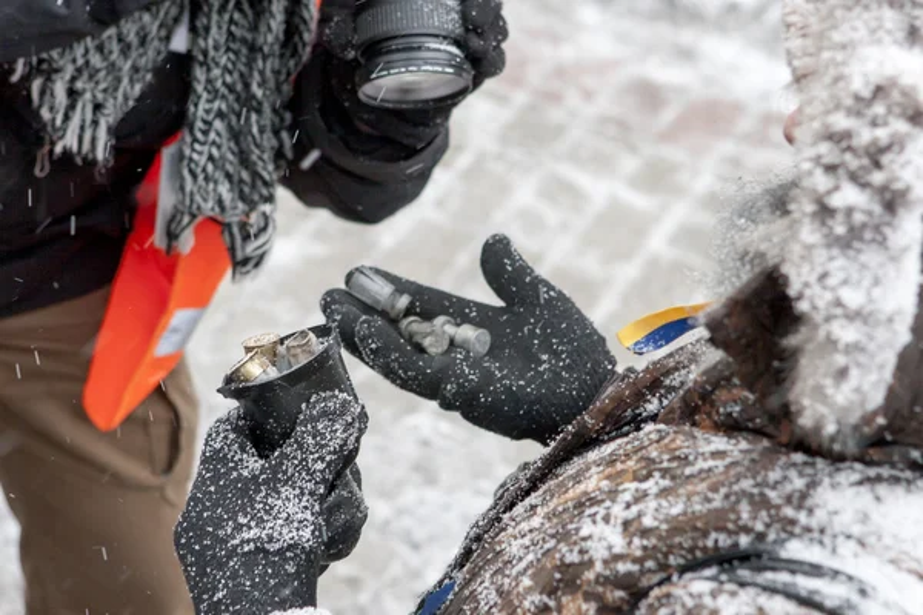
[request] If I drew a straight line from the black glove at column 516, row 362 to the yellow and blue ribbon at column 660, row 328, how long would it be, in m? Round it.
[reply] Close to 0.19 m.
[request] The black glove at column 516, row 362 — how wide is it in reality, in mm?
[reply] 121 mm
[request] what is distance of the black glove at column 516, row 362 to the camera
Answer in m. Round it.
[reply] Somewhere near 0.98 m.
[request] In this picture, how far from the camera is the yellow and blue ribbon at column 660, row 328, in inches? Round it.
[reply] It's about 32 in away.
